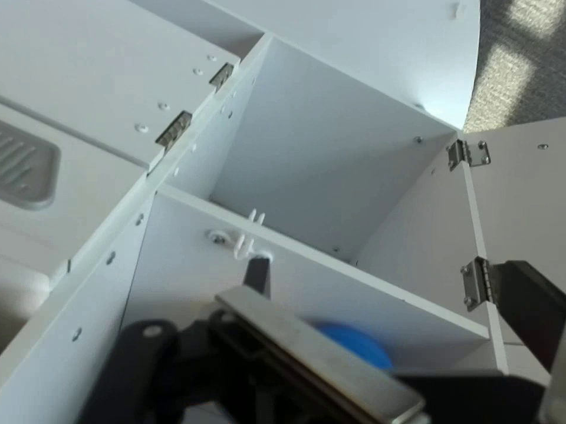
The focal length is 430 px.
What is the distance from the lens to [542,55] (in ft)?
4.044

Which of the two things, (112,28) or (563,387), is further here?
(112,28)

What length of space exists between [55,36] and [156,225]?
6.17 inches

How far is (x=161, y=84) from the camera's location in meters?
0.323

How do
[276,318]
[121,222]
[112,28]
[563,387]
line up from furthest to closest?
1. [112,28]
2. [121,222]
3. [276,318]
4. [563,387]

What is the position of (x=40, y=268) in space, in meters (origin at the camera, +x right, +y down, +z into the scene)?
(-0.104, 0.024, 0.192)

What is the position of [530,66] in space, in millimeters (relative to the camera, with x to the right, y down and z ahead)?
(738, -436, 1256)

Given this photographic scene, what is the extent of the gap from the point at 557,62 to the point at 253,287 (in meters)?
1.448

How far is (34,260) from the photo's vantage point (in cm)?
19.3

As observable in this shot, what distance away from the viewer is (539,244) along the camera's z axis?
1.158ft

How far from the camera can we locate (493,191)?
0.421 metres

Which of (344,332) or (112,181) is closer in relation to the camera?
(112,181)

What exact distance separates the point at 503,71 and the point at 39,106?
53.26 inches

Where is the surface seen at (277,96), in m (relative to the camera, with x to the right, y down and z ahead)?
(-0.006, -0.143, 0.534)

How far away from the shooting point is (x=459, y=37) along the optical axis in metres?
0.522

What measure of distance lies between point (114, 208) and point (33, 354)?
7.8 centimetres

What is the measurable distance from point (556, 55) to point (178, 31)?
125.2 cm

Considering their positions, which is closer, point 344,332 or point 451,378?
point 451,378

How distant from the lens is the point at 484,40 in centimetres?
123.8

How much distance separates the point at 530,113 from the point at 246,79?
123.2 centimetres

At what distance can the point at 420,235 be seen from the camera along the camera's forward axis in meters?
0.470

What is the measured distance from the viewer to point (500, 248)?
36.1 centimetres

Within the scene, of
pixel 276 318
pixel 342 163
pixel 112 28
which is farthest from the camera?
pixel 342 163
